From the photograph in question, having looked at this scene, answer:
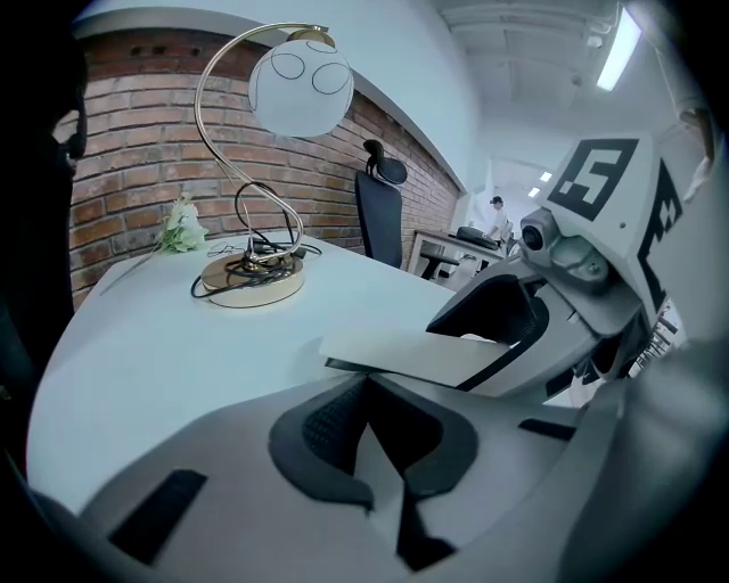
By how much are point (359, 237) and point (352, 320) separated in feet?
2.91

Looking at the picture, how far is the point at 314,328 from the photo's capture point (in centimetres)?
17.2

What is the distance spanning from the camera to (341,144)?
0.64 meters

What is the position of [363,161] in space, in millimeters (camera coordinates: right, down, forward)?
(-24, -688, 780)

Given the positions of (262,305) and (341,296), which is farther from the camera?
(341,296)

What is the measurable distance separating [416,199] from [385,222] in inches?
31.80

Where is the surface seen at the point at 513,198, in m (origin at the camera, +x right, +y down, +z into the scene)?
(3.057, -1.953, 2.723)

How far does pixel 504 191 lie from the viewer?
279.5 cm

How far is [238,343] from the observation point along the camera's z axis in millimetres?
132

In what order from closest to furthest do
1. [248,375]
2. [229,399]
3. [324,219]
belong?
[229,399] < [248,375] < [324,219]

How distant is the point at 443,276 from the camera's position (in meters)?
2.89

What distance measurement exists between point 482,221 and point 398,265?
11.038ft

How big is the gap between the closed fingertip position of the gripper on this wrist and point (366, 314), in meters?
0.10

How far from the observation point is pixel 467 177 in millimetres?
1952

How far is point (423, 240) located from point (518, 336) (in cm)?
159.5

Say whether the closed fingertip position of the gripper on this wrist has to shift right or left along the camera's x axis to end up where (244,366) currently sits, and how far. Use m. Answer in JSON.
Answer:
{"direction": "left", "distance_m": 0.108}

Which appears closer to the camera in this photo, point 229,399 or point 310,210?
point 229,399

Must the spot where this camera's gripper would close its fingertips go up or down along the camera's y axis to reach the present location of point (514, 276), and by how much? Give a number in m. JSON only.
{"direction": "up", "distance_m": 0.064}

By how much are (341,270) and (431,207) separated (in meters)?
1.76

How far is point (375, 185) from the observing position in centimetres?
68.0

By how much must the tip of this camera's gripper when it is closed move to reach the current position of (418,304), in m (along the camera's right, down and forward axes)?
(0.068, -0.033, 0.142)

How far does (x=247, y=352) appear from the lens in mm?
127

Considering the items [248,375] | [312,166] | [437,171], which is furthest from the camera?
[437,171]

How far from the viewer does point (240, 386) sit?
0.10 m

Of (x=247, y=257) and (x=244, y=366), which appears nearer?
(x=244, y=366)

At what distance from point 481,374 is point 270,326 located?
184mm

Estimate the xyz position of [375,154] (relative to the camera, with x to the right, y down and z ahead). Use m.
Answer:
(0.030, -0.604, 0.639)
